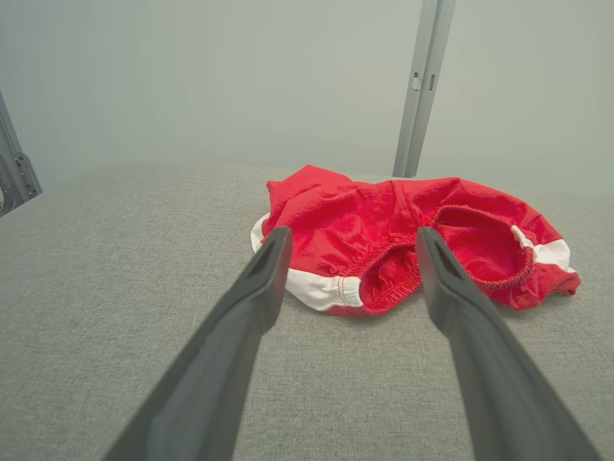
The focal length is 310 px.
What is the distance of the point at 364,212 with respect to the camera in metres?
0.315

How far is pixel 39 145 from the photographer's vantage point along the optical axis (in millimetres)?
868

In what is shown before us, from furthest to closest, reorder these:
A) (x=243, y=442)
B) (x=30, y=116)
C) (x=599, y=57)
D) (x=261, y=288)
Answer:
1. (x=30, y=116)
2. (x=599, y=57)
3. (x=243, y=442)
4. (x=261, y=288)

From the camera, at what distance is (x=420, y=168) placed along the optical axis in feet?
2.665

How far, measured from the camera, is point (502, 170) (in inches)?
31.07

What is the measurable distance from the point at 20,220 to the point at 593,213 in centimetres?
75.0

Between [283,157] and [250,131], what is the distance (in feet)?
0.339

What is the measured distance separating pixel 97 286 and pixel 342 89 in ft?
2.083

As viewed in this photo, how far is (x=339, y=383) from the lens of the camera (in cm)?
20.9

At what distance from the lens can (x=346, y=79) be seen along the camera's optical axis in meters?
0.705

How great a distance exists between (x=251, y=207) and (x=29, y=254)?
0.213m

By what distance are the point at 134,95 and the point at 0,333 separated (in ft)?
2.274

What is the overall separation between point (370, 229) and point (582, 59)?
0.770 m

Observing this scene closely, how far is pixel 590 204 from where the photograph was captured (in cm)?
44.2

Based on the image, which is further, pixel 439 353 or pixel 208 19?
pixel 208 19

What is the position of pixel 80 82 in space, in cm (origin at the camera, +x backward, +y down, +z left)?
(-76.9, -35.1, 53.6)

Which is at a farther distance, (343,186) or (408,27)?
(408,27)

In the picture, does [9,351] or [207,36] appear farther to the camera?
[207,36]

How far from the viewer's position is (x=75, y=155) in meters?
0.876

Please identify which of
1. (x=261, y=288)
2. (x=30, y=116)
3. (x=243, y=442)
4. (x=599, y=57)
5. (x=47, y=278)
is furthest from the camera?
(x=30, y=116)

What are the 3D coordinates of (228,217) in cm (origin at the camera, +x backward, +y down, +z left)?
(-36.2, -1.5, 8.7)

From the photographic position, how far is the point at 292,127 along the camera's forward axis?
77.9 cm

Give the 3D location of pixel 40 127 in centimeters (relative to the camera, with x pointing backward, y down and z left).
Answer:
(-84.1, -26.3, 68.0)
